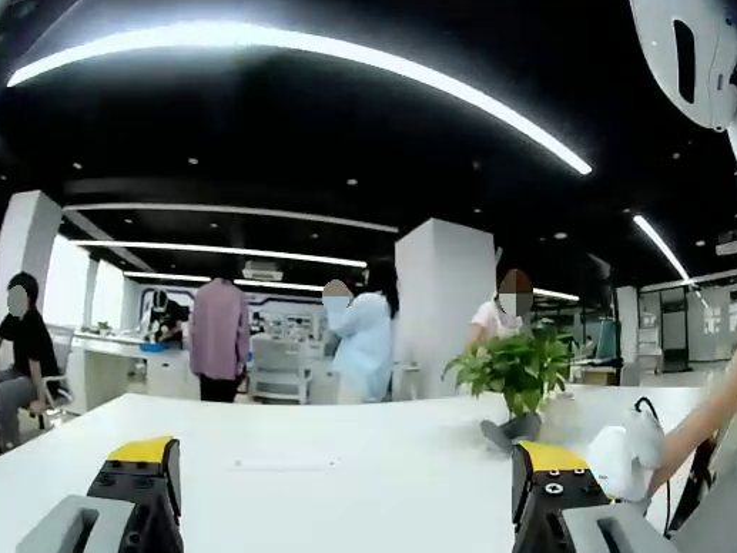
Which has more distance from the camera: the spot at 506,167 or the potted green plant located at 519,372? -> the spot at 506,167
Which has the larger depth value, the flat white sheet located at 285,461 or the spot at 478,241? -> the spot at 478,241
Which of the spot at 244,327 or the spot at 431,247 is the shorter distance from the camera? -> the spot at 244,327
Is the spot at 270,193 more than 20 feet from where the picture was taken? Yes or no? -> no
What's the camera's distance to the spot at 335,252? -> approx. 15.4 feet
